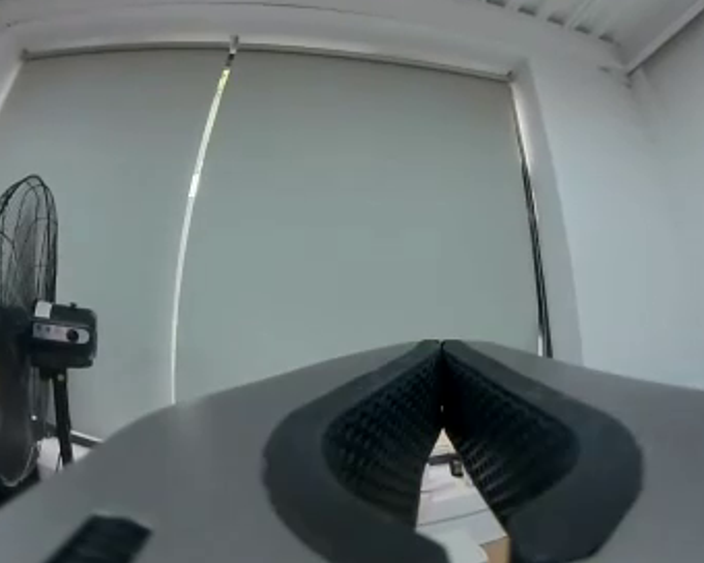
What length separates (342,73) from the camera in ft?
4.669

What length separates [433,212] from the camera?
4.604 feet

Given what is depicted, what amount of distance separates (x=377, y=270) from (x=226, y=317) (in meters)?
0.656

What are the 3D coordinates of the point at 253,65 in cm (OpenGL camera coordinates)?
(-57.9, 108.3, -140.4)

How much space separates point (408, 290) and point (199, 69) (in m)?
1.556

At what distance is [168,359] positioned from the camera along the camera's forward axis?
131.6cm

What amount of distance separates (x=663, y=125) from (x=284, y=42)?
7.852 ft

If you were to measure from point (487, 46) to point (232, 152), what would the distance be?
1.448 metres

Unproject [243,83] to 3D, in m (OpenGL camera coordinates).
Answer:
(-0.606, 0.957, -1.398)

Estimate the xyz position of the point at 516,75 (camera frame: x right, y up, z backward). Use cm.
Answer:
(94.6, 119.9, -139.5)

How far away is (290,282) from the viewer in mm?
1356

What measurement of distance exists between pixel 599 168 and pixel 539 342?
3.229 ft

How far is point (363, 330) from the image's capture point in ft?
4.463

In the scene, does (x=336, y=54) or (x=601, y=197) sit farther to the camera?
(x=336, y=54)

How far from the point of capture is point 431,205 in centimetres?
140.6

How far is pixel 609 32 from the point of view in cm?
114.1

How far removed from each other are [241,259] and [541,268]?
140.5 cm

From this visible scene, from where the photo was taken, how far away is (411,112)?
4.683 feet

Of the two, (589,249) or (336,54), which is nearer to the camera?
(589,249)

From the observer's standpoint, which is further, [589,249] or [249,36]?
[249,36]

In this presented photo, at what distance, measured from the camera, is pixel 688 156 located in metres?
1.059
